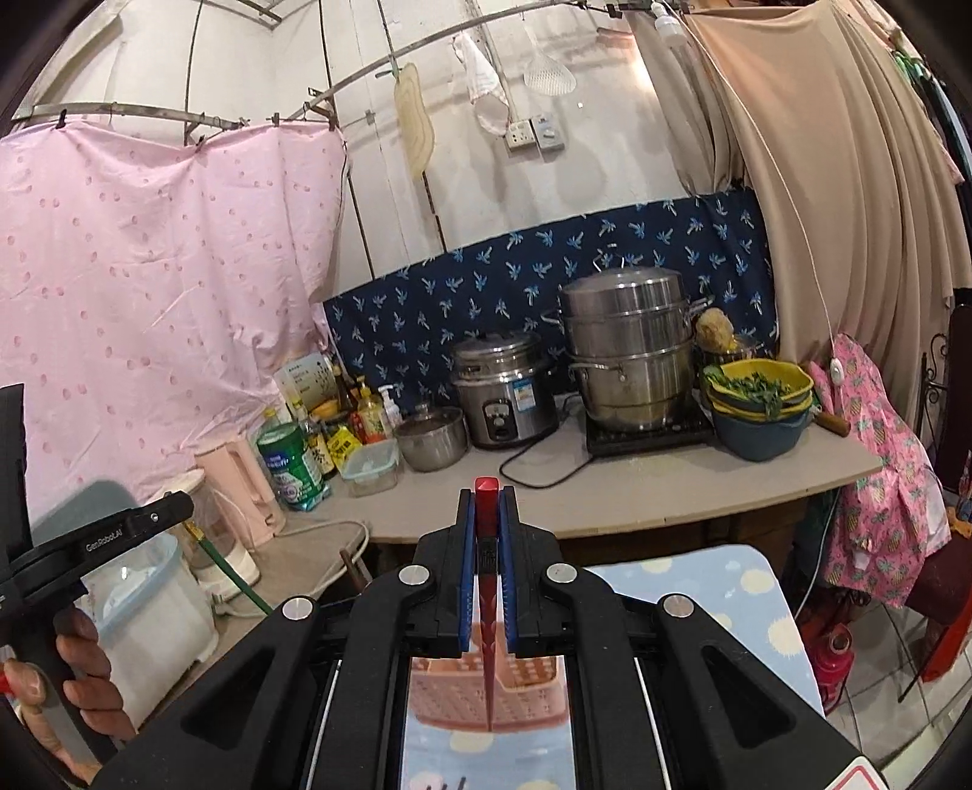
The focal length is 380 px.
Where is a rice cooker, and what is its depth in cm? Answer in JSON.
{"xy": [502, 389], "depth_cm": 87.1}
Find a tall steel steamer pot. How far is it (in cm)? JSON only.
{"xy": [632, 347], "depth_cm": 67.4}
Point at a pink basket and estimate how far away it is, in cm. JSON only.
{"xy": [523, 681], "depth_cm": 28.6}
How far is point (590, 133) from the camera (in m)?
0.921
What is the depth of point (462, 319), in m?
1.125
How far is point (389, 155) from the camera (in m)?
1.065
